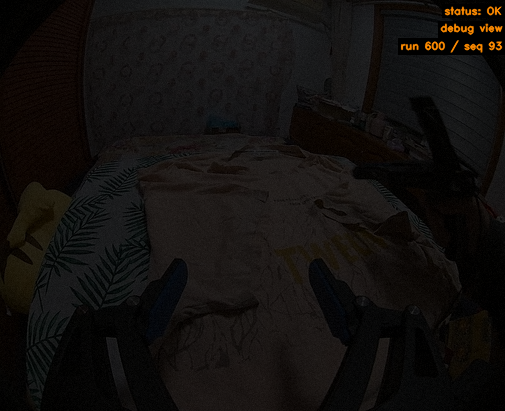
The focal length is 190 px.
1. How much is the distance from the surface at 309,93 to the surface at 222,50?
Approximately 1.12 m
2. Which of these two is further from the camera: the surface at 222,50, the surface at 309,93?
The surface at 309,93
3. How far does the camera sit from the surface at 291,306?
Approximately 0.16 m
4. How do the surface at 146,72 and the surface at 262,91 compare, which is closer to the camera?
The surface at 146,72
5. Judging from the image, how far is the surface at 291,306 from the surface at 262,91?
Approximately 2.25 m
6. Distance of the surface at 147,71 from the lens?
Approximately 1.36 m
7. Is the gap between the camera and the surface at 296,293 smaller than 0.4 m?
Yep
